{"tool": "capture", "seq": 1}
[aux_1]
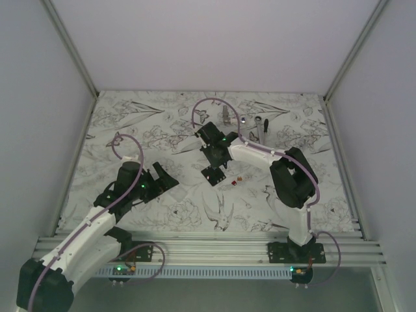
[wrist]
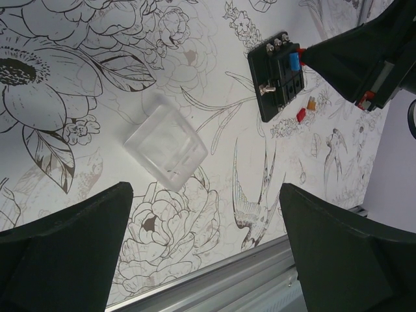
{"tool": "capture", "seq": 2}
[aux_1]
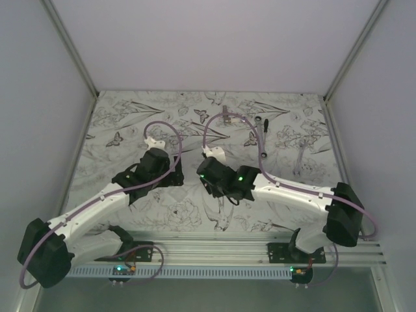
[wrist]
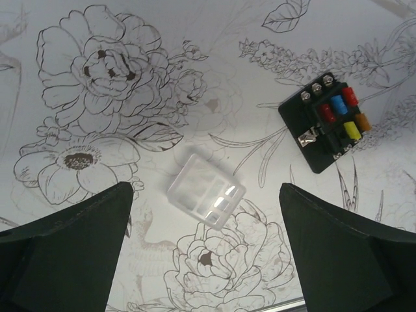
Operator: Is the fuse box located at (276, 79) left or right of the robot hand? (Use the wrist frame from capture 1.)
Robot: right
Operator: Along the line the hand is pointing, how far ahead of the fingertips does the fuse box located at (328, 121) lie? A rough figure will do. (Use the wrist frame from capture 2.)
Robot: 10 cm
